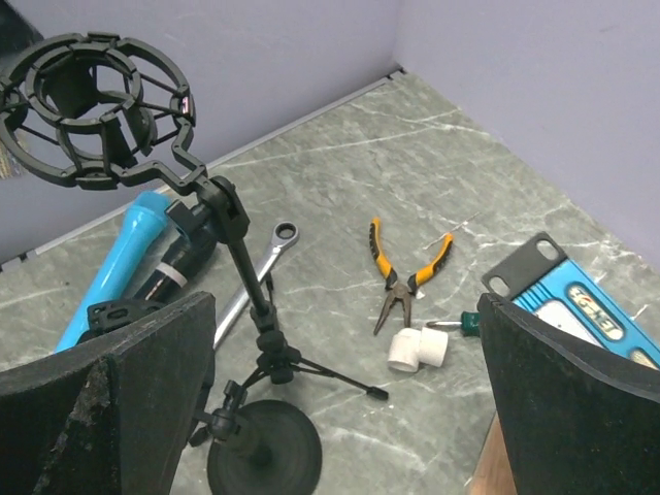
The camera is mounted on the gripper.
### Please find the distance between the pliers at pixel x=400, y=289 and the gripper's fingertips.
Roughly 38.6 cm.

